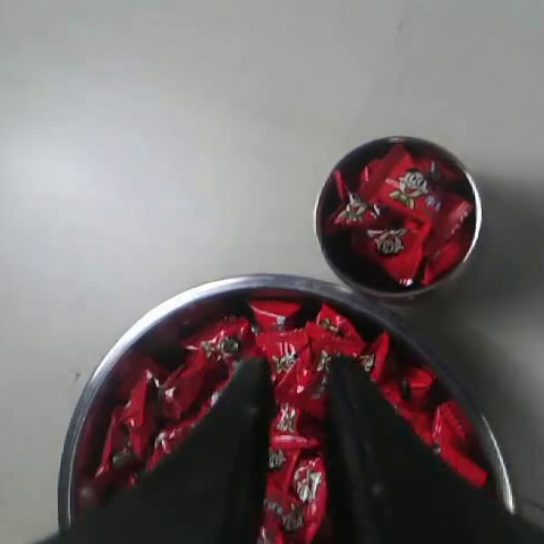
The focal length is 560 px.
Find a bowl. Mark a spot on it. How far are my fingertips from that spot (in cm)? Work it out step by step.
Where the fingertips would meet: pixel (299, 396), depth: about 12.0 cm
Bowl: pixel (355, 271), depth: about 23.0 cm
Ahead = object depth - fingertip depth = 23.0 - 12.0 = 11.0 cm
Right of the fingertips: about 2.3 cm
Down from the fingertips: about -2.2 cm
Distance = sqrt(ahead^2 + right^2 + down^2) = sqrt(11.0^2 + 2.3^2 + (-2.2)^2) = 11.5 cm
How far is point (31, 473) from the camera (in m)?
0.354
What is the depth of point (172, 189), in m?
0.340
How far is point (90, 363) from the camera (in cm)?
34.7
